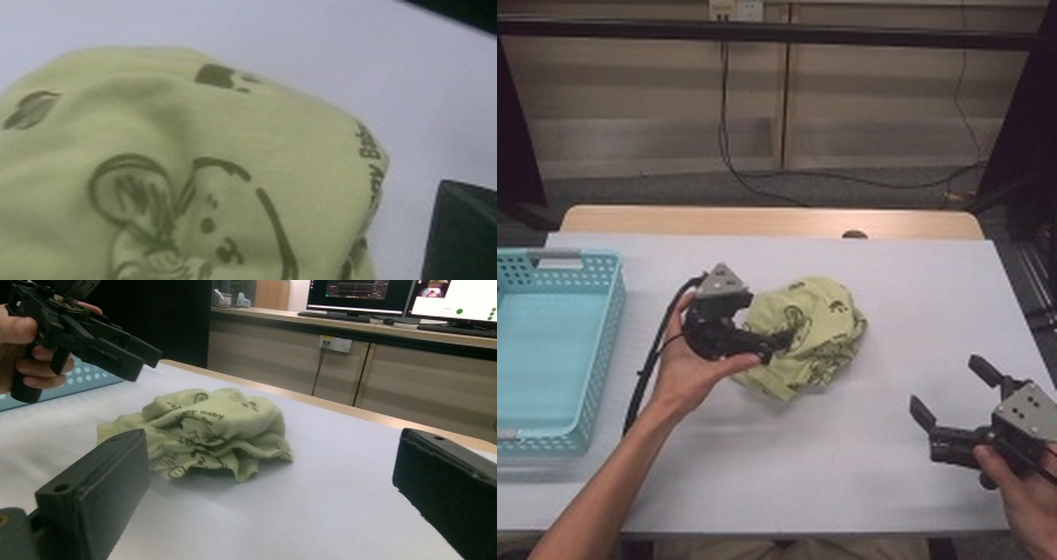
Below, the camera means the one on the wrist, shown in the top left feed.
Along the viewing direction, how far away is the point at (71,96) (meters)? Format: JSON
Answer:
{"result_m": 0.174}
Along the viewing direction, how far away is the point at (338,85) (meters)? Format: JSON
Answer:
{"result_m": 0.343}
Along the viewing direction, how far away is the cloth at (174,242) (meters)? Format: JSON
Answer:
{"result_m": 0.155}
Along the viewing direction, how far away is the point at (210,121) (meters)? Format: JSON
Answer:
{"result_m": 0.170}
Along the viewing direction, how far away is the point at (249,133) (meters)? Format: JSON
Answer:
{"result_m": 0.168}
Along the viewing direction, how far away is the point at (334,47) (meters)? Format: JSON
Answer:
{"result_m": 0.380}
